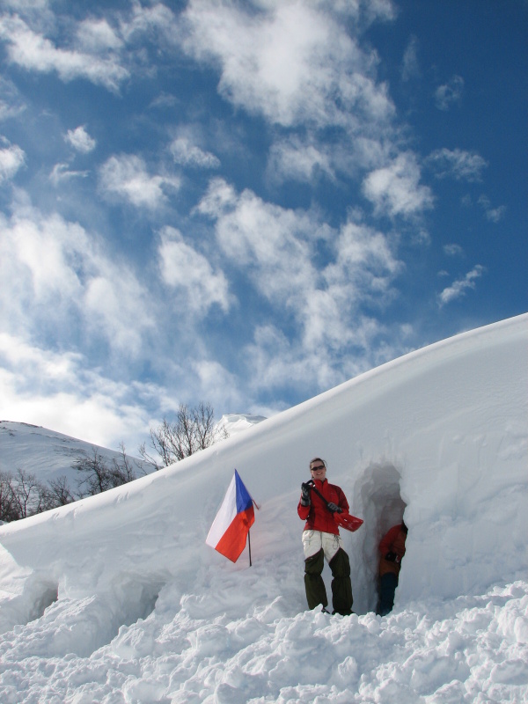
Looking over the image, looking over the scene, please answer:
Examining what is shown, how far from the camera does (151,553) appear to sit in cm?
538

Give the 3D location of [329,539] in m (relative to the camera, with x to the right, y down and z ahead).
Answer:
(0.62, 1.79, 4.43)

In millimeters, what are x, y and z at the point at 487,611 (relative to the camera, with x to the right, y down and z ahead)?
(1642, 1900, 3406)

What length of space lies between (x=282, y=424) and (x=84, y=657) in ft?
11.0

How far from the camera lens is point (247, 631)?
3766mm

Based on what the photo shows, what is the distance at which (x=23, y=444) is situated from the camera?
64938 millimetres

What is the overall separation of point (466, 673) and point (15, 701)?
10.9 ft

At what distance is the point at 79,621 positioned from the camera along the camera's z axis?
4805 millimetres

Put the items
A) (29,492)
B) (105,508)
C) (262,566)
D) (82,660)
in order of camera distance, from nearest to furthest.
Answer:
(82,660) → (262,566) → (105,508) → (29,492)

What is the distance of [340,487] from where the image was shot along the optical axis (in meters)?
5.10

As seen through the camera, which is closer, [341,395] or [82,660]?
[82,660]

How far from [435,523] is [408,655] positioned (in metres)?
1.61

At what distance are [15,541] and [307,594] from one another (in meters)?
4.43

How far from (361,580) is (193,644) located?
210cm

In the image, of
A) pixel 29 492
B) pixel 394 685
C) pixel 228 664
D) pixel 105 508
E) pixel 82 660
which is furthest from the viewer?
pixel 29 492

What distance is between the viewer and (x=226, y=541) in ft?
16.2

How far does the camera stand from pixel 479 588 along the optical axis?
393 centimetres

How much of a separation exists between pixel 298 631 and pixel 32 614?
3.92m

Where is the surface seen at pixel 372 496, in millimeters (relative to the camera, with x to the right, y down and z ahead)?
(1349, 1796, 5766)

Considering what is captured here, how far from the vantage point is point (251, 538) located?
5227mm

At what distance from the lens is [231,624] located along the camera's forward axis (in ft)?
13.0

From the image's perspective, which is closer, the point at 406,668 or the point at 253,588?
the point at 406,668

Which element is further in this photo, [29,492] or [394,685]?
[29,492]
